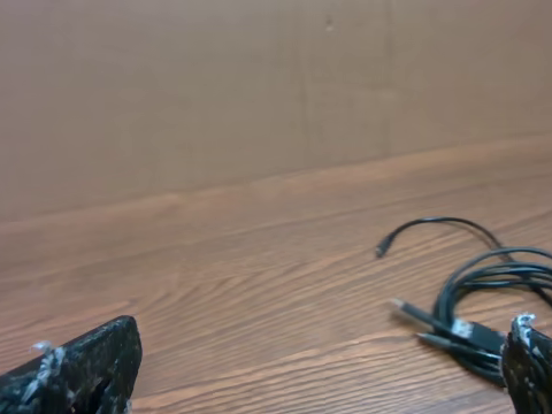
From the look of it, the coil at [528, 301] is 0.341 metres from the camera.
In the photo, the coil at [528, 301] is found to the right of the gripper.
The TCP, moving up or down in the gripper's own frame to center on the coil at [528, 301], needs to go 0.156 metres down.
